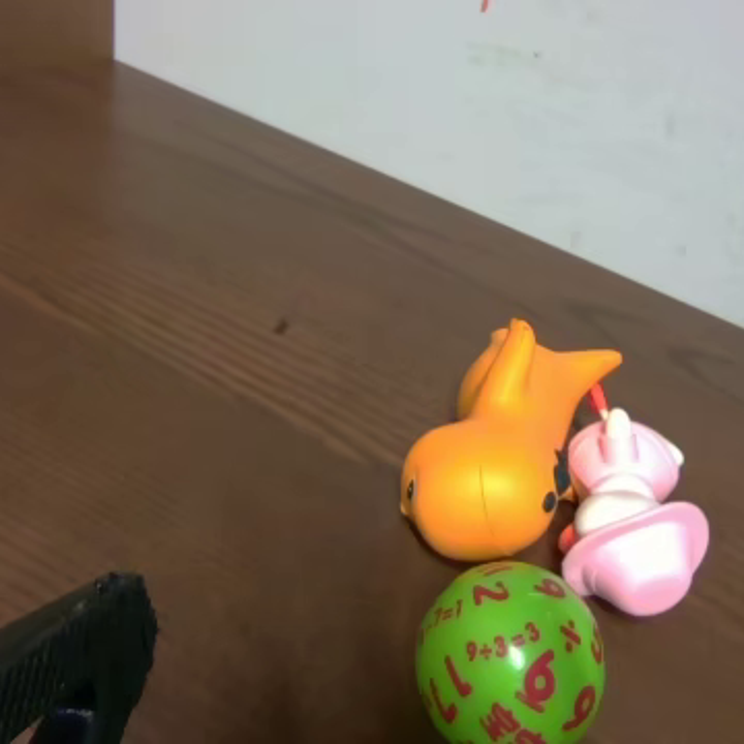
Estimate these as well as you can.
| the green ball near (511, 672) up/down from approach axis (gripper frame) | down by 10.5 centimetres |
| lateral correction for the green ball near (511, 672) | right |
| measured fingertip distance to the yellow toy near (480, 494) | 18.0 centimetres |
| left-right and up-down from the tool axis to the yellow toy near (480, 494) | right by 0.8 centimetres, then down by 9.3 centimetres |
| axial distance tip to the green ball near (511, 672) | 7.7 centimetres |
